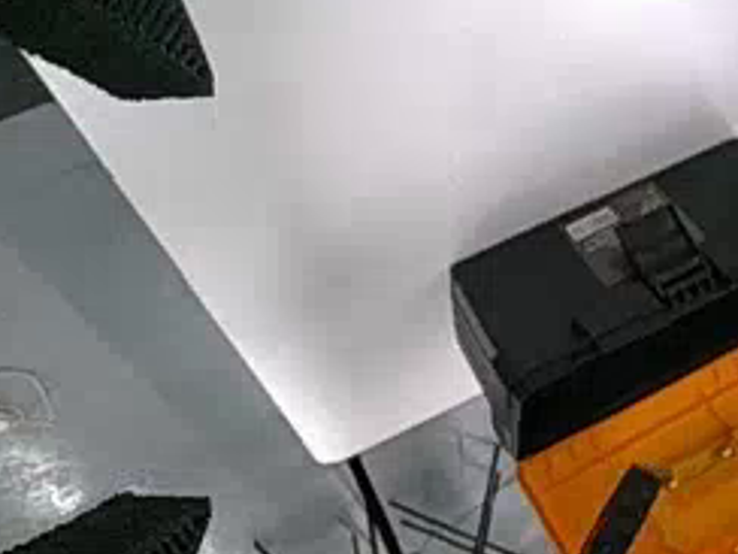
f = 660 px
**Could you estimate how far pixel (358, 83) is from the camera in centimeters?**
40.3 centimetres

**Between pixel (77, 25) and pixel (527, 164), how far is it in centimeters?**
40.8 centimetres

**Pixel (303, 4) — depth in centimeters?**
35.2 centimetres

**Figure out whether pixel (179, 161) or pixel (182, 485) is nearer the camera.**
pixel (179, 161)

